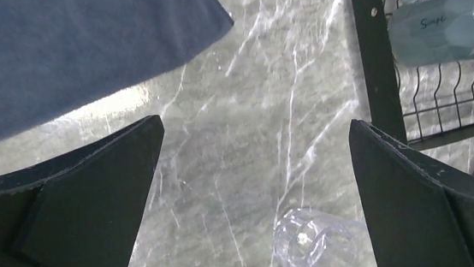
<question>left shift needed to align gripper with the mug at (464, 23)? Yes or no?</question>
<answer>no</answer>
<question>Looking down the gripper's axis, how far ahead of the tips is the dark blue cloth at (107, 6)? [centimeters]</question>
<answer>approx. 17.4 centimeters</answer>
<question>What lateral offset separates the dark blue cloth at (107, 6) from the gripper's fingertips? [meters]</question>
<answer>0.148 meters left</answer>
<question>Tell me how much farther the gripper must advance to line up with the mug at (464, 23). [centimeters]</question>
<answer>approx. 17.5 centimeters</answer>
